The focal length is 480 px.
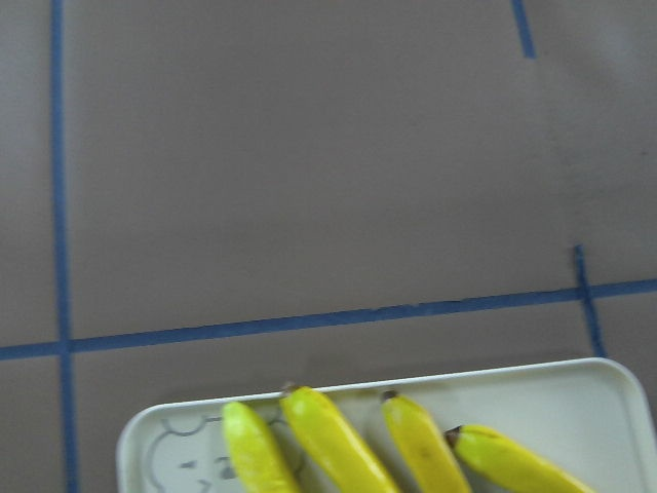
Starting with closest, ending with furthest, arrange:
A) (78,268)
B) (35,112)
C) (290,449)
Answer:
(290,449)
(78,268)
(35,112)

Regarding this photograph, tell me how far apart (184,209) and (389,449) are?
0.24 meters

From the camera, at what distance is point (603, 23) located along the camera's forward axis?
42.2 cm

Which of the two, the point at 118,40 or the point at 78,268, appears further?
the point at 118,40

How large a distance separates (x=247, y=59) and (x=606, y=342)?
0.37 meters

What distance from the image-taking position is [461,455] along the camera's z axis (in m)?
0.32

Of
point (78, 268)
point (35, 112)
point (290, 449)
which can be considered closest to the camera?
point (290, 449)

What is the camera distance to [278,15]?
418mm

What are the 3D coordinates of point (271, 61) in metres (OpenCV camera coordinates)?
(-0.049, -0.161, 0.409)

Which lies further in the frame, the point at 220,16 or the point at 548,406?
the point at 220,16

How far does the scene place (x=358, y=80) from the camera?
0.41m

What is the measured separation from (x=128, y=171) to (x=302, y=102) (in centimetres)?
15.3

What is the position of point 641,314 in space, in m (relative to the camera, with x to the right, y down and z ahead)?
(0.243, 0.051, 0.371)

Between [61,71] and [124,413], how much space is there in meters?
0.29

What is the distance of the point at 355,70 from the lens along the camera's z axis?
0.41 metres

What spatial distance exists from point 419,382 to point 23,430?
293mm

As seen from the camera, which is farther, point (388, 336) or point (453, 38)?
point (453, 38)

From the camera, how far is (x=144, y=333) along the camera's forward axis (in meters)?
0.36

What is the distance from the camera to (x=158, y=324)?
0.36m

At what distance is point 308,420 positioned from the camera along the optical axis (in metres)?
0.32

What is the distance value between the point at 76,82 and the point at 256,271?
224 millimetres

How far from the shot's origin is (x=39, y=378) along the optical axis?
355 millimetres

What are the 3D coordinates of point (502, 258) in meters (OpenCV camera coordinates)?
(0.137, 0.007, 0.378)
